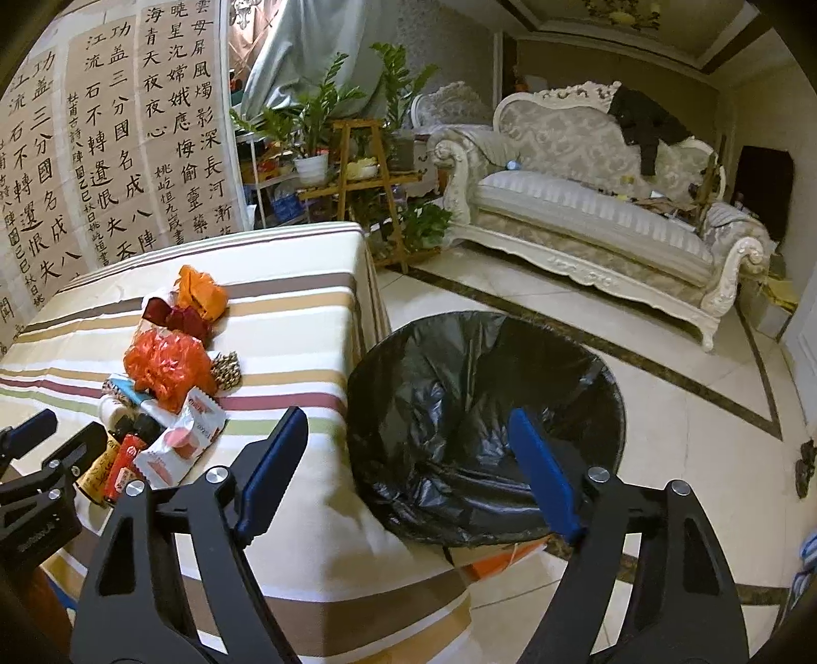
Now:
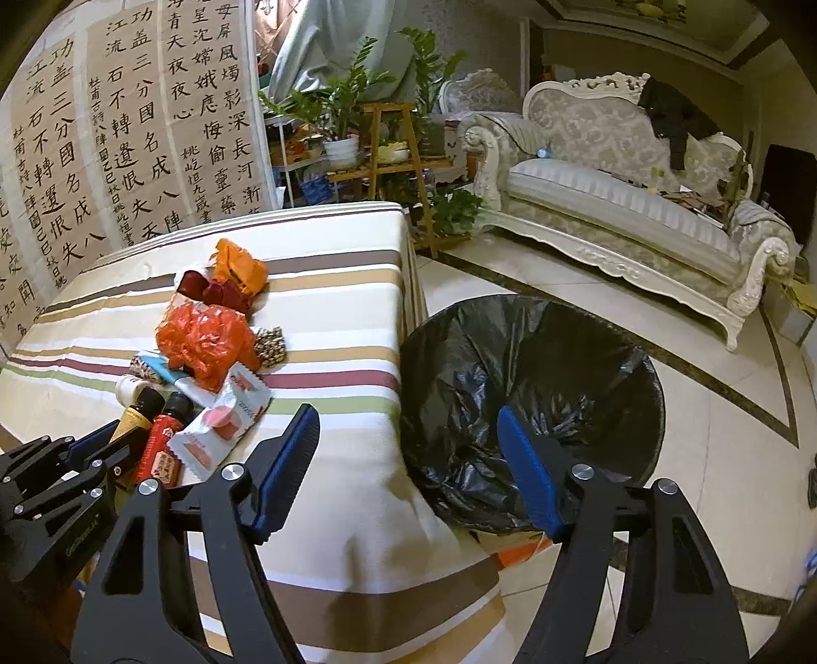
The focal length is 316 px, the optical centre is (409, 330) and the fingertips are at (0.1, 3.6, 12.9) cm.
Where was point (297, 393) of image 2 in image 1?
[251, 414]
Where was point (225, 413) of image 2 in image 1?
[184, 435]
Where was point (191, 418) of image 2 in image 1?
[155, 438]
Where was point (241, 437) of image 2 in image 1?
[199, 456]
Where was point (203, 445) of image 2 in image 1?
[165, 464]
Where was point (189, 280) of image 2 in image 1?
[153, 307]
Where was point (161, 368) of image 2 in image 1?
[129, 390]
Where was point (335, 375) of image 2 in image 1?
[285, 397]
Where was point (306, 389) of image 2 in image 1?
[258, 411]
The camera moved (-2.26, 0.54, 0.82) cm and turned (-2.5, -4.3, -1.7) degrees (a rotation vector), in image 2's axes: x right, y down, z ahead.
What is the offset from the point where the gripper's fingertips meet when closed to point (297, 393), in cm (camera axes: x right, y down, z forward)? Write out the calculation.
Same point in image 1: (251, 414)
Lens distortion: too large to triangulate
Depth by eye: about 18.2 cm
Right of the camera: about -6.8 cm
Down from the camera: about 3.9 cm
Offset = (right, down, depth) - fingertips = (-6.8, 3.9, 18.2) - (0.1, 3.6, 12.9) = (-6.9, 0.3, 5.3) cm
Between the fingers? no
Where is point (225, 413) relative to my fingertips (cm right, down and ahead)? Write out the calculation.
Same point in image 1: (184, 435)
Lens distortion: too large to triangulate
Depth by eye: about 14.4 cm
Right of the camera: about -9.9 cm
Down from the camera: about 4.5 cm
Offset = (right, down, depth) - fingertips = (-9.9, 4.5, 14.4) - (0.1, 3.6, 12.9) = (-10.0, 0.9, 1.5) cm
Between the fingers? no
